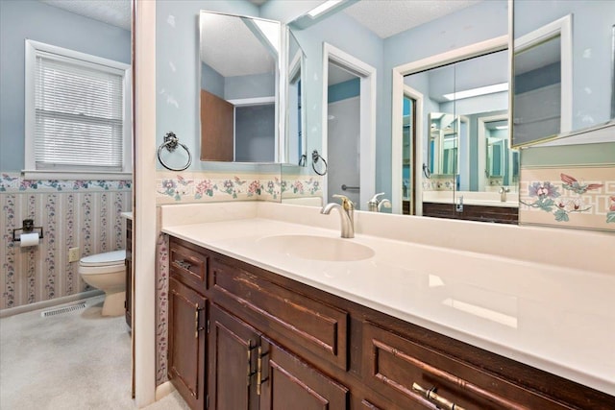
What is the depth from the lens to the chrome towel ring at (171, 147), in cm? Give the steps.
Edge pixels: (163, 137), (190, 165)
Actual span across the line of sight ~ 19.9 cm
Span in the image = sqrt((190 - 163)**2 + (165 - 137)**2) = 39 px
Focal length ~ 300 px
Depth = focal length * actual span / span in the image = 300 * 19.9 / 39 = 153.1 cm
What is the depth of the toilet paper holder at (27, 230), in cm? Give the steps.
Edge pixels: (12, 231), (42, 231)
Actual span across the line of sight ~ 24.3 cm
Span in the image = 42 - 12 = 30 px
Depth = focal length * actual span / span in the image = 300 * 24.3 / 30 = 243.0 cm
